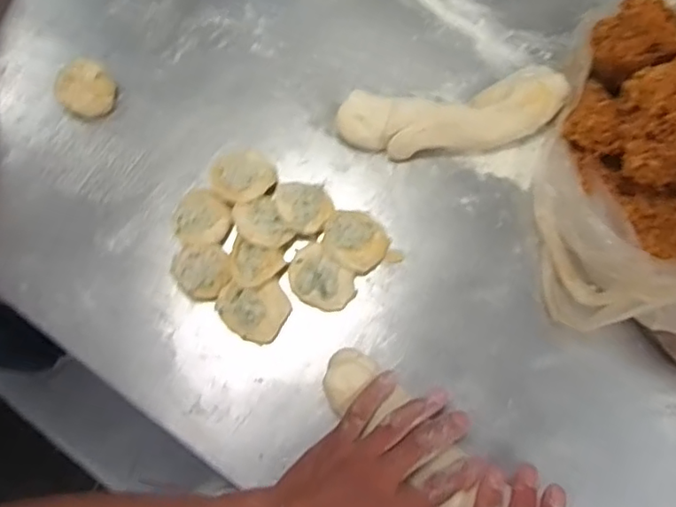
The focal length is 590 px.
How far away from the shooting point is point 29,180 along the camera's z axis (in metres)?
0.611

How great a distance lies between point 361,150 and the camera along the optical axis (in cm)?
60.3

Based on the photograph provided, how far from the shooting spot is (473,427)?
0.534m

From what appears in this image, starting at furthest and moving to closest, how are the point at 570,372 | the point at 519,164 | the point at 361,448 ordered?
the point at 519,164 → the point at 570,372 → the point at 361,448

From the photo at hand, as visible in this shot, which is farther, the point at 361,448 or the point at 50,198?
the point at 50,198

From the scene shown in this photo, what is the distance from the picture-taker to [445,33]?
63.2cm

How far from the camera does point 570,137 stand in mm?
579

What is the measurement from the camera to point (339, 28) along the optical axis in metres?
0.643

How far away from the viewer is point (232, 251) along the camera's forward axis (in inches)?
22.03

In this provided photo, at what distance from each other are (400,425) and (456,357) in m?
0.102

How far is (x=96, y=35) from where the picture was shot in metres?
0.652

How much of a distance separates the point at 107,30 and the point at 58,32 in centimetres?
5.8

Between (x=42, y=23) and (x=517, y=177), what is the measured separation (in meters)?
0.565

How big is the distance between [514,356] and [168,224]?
1.143 ft

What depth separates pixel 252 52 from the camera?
63.6 centimetres

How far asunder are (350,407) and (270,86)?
340mm

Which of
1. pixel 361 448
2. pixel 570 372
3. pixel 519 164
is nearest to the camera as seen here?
pixel 361 448

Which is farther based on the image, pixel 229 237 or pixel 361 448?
pixel 229 237

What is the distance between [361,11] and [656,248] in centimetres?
38.9

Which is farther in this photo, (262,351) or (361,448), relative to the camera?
(262,351)

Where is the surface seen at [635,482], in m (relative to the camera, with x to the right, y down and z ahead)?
(0.254, 0.192, 0.532)

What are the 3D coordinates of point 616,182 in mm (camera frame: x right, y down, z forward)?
(273, -72, 579)

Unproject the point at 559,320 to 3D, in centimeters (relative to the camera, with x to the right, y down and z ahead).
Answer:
(20.2, 5.9, 55.2)
